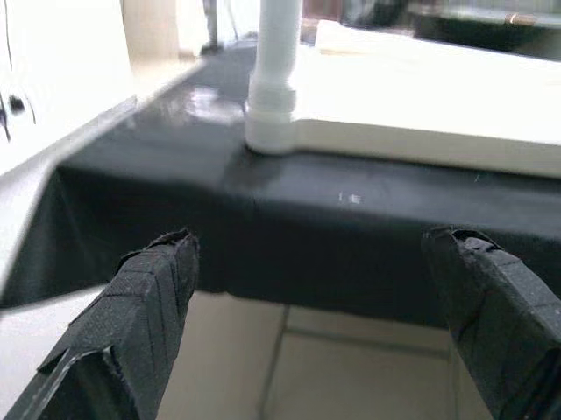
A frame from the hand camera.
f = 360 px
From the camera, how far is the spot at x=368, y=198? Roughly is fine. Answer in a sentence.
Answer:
The camera sees the spot at x=368, y=198 at a depth of 11 in.
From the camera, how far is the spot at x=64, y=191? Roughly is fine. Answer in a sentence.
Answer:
The camera sees the spot at x=64, y=191 at a depth of 11 in.
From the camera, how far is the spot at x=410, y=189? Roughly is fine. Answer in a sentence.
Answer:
The camera sees the spot at x=410, y=189 at a depth of 12 in.
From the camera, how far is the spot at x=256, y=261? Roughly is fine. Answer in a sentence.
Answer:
The camera sees the spot at x=256, y=261 at a depth of 11 in.
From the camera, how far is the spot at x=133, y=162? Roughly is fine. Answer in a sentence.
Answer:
The camera sees the spot at x=133, y=162 at a depth of 12 in.
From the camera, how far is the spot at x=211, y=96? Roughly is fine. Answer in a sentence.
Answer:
The camera sees the spot at x=211, y=96 at a depth of 18 in.
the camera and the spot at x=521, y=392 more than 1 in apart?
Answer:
Yes
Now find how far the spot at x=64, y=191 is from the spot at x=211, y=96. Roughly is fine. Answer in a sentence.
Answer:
The estimated distance from the spot at x=64, y=191 to the spot at x=211, y=96 is 9 in.
